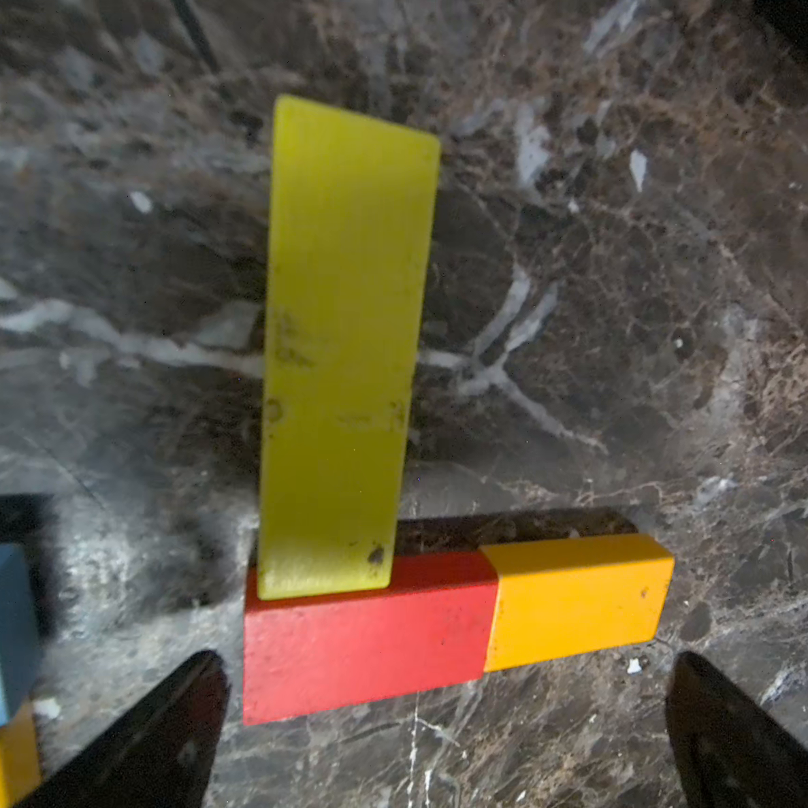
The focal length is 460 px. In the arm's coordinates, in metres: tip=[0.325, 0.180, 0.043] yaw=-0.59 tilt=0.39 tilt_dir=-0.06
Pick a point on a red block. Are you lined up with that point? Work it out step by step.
Red block: at (361, 641)
Where the gripper would land: (418, 605)
Error right in the image ≈ -0.014 m
Error up in the image ≈ -0.006 m
Image right, in the arm's axes = (cos(yaw), sin(yaw)) = (cos(-0.59), sin(-0.59)) = (0.831, -0.556)
Image up, in the arm's axes = (-sin(yaw), cos(yaw)) = (0.556, 0.831)
Move = error right · image right + error up · image up = -0.014 · (0.831, -0.556) + (-0.006) · (0.556, 0.831) = (-0.015, 0.003) m
New position = tip + move = (0.325, 0.180) + (-0.015, 0.003) = (0.310, 0.183) m
Length of the move = √((-0.015)² + 0.003²) = 0.015 m
Lined up (within 0.02 m)? 0.015 < 0.02, so yes
